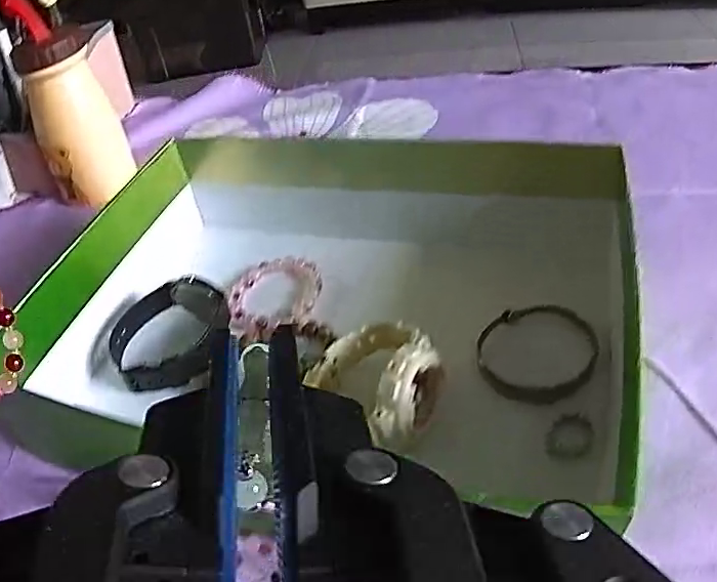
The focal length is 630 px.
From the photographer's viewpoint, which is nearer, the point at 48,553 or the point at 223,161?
the point at 48,553

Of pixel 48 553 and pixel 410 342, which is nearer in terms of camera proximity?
pixel 48 553

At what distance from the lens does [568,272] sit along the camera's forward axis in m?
0.343

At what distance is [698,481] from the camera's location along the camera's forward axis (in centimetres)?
24.1

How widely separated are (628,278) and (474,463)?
102 millimetres

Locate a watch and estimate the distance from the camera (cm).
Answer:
(164, 335), 35.2 cm

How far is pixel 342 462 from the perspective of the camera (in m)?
0.087

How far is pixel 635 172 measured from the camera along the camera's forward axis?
0.405m

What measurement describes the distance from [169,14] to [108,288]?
1608mm

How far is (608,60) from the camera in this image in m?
1.466

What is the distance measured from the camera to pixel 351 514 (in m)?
0.082

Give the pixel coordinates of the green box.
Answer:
(622,257)

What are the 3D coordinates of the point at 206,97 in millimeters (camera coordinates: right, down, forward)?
(-145, -185, 573)

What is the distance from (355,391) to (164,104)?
429 millimetres

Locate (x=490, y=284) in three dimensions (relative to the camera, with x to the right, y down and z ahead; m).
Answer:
(0.074, -0.002, 0.349)

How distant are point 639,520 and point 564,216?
0.172 meters

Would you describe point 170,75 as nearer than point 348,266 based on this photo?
No

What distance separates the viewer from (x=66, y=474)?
0.287 m

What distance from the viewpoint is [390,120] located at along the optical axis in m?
0.509
